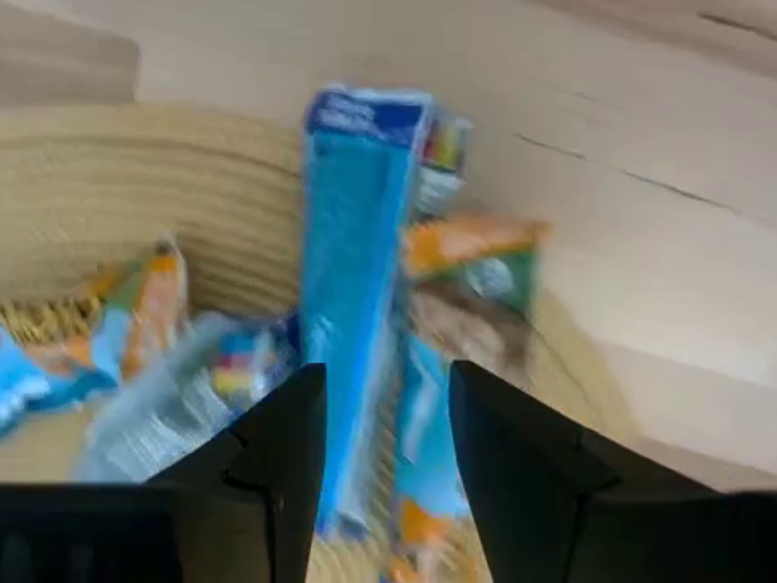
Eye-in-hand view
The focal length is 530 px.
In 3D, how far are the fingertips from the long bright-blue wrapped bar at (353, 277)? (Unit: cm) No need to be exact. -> 3
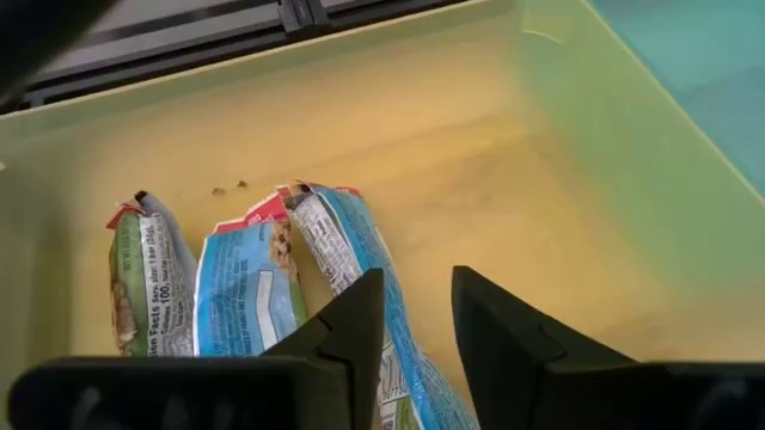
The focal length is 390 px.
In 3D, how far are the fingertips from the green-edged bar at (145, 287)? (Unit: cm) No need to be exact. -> 11
